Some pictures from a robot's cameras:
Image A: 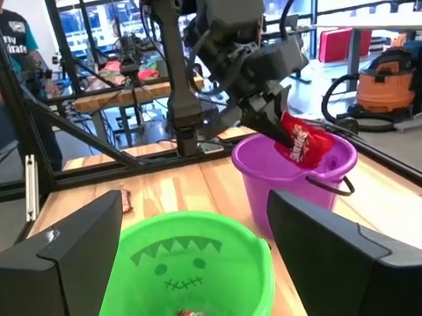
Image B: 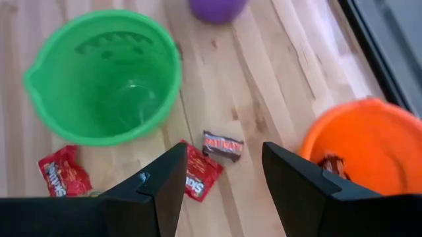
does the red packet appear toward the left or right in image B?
left
